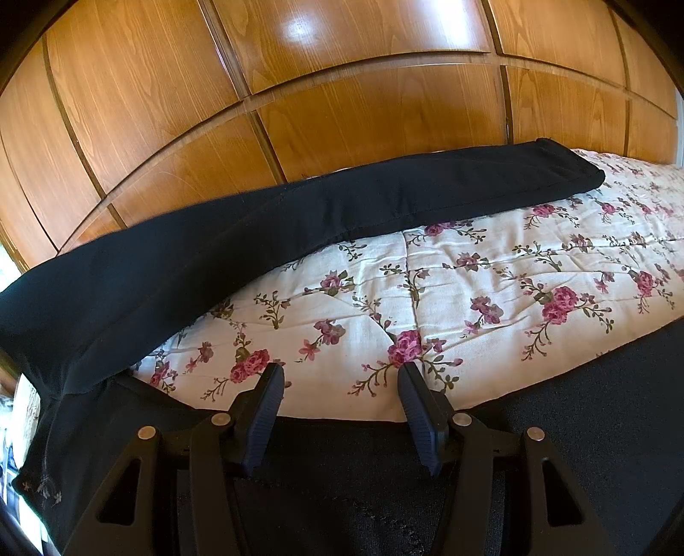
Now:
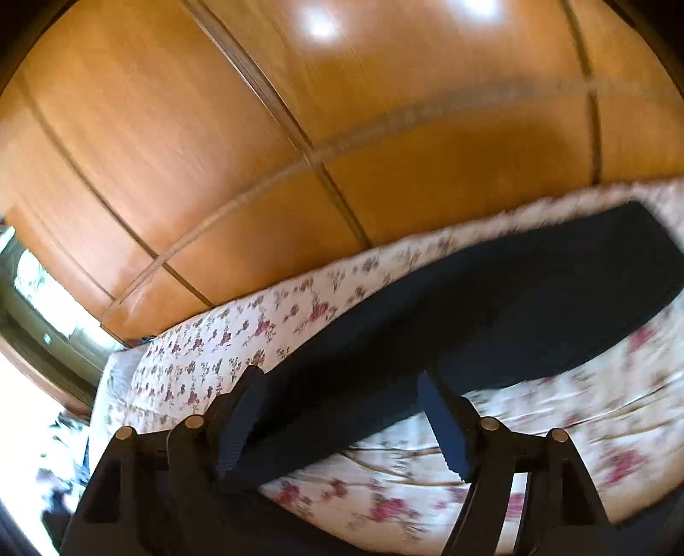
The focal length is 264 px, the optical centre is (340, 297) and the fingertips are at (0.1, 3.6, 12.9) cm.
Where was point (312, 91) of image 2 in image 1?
[260, 50]
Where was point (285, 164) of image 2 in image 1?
[226, 108]
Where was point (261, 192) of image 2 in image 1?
[203, 133]
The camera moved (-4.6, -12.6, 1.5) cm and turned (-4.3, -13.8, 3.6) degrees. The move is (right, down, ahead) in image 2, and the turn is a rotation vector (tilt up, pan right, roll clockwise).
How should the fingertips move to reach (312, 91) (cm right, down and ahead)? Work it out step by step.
In image 1: (260, 50)
Lens distortion: too large to triangulate
Estimated depth ≈ 20.2 cm
Right of the camera ≈ -2.8 cm
Down from the camera ≈ -20.5 cm
From the fingertips = (right, down, depth) - fingertips = (-2.8, -20.5, 20.2) - (0.1, 3.6, 12.9) = (-2.9, -24.1, 7.3) cm
Between the fingers? no
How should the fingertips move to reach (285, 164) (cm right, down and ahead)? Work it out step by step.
In image 1: (226, 108)
Lens distortion: too large to triangulate
Estimated depth ≈ 27.1 cm
Right of the camera ≈ -6.3 cm
Down from the camera ≈ -15.4 cm
From the fingertips = (right, down, depth) - fingertips = (-6.3, -15.4, 27.1) - (0.1, 3.6, 12.9) = (-6.4, -19.0, 14.2) cm
Between the fingers? no
